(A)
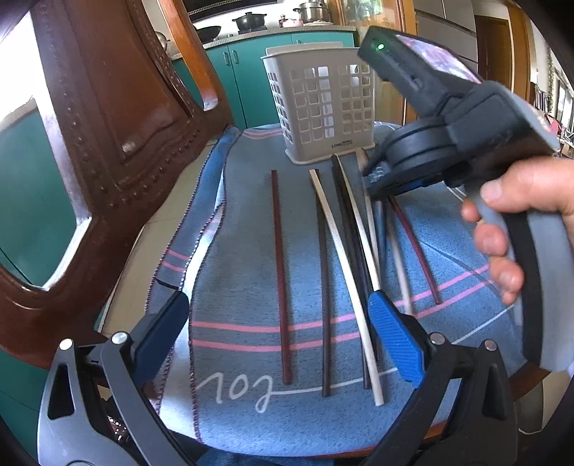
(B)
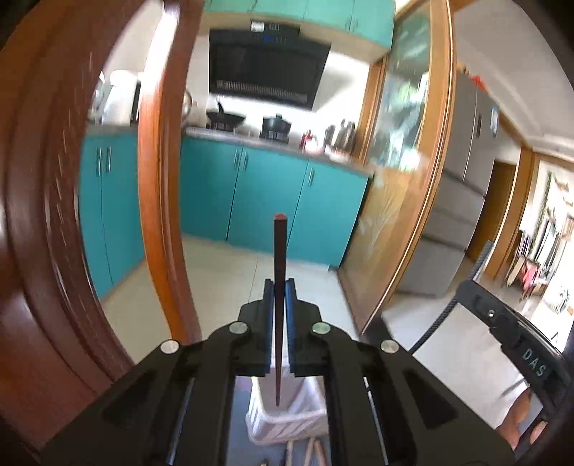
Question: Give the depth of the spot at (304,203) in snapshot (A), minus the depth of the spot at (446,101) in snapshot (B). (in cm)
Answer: -37.7

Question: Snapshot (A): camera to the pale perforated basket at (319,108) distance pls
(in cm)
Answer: 24.0

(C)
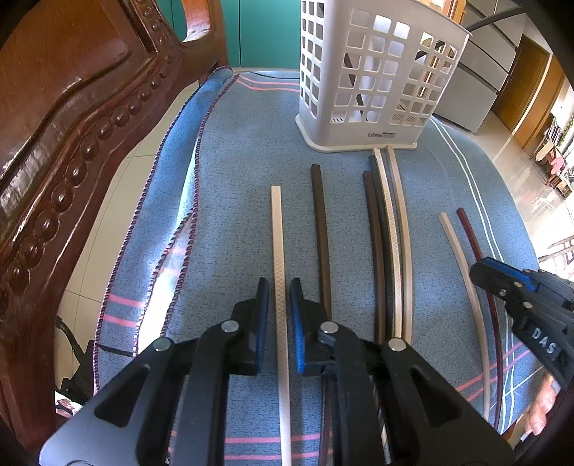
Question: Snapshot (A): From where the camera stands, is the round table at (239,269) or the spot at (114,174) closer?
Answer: spot at (114,174)

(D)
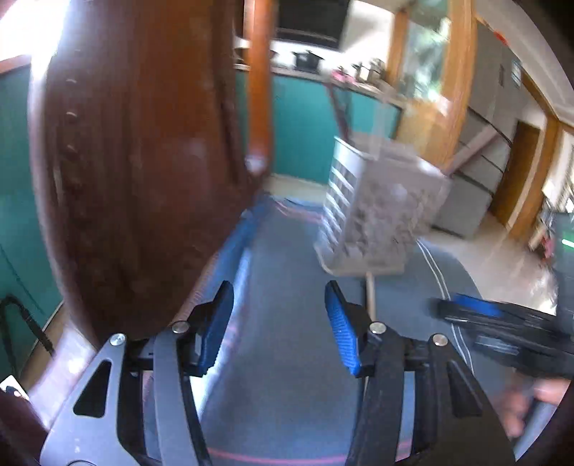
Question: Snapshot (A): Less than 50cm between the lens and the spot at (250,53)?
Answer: no

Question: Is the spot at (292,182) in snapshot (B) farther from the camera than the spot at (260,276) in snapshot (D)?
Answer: yes

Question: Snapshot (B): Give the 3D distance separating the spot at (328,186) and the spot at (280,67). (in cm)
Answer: 100.3

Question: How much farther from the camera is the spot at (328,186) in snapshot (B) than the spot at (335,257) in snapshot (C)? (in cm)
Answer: 125.0

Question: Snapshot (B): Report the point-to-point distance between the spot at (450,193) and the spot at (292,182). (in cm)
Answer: 113.8

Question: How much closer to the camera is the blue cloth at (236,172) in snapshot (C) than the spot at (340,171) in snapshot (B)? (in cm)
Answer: 118.3

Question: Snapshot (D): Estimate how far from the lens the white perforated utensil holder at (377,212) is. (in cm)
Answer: 23.5

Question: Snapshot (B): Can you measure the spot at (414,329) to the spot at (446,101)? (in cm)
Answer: 130.9

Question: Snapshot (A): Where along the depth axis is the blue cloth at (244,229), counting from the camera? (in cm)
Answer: 20.9

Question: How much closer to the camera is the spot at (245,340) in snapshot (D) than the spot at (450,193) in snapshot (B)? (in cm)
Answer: 100.5

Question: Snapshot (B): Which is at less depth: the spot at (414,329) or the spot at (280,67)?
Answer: spot at (414,329)

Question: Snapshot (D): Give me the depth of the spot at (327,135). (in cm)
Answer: 138.6

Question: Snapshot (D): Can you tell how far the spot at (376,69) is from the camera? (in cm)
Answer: 128.4

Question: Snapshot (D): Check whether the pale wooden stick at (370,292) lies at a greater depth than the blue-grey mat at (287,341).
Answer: yes

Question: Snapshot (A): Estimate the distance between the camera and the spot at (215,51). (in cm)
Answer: 106.3

